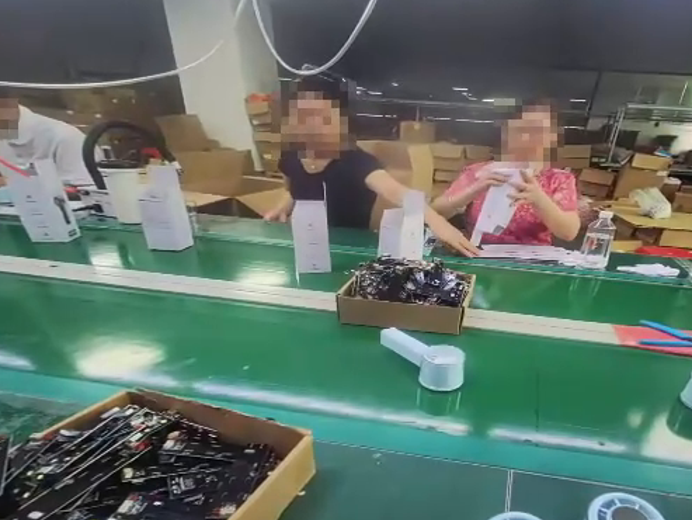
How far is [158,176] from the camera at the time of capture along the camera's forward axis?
1187mm

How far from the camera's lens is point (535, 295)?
3.804 feet

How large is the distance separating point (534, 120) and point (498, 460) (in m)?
1.22

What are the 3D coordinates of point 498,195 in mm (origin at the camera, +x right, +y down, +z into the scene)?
(369, -210, 1042)

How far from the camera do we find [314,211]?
965 millimetres

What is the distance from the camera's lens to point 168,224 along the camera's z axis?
1.14 m

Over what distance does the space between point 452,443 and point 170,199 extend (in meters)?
0.96

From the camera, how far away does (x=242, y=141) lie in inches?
234.69

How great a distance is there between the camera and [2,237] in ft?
4.93

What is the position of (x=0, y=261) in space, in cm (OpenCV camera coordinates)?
(-69.0, 1.5, 112.4)

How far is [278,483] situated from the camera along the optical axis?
35.8 cm

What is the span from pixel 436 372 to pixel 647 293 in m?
0.83

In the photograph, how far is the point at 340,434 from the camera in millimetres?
476

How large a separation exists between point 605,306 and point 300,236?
2.733 ft

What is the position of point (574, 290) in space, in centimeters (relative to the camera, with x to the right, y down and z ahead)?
(62.6, 10.6, 110.9)

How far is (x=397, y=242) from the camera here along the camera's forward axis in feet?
2.86
